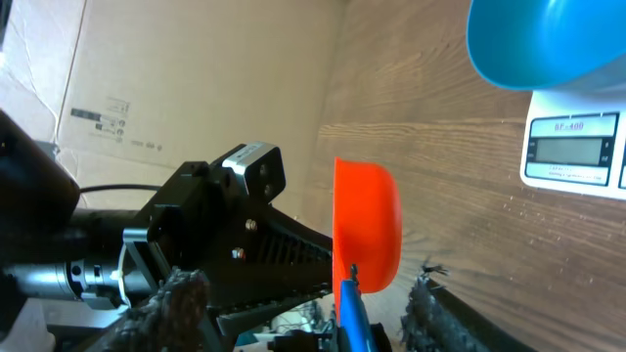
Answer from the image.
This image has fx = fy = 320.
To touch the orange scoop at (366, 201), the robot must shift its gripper two centimetres to the right, one centimetre up and four centimetres forward.
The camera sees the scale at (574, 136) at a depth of twenty-six centimetres.
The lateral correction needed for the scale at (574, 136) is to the right.
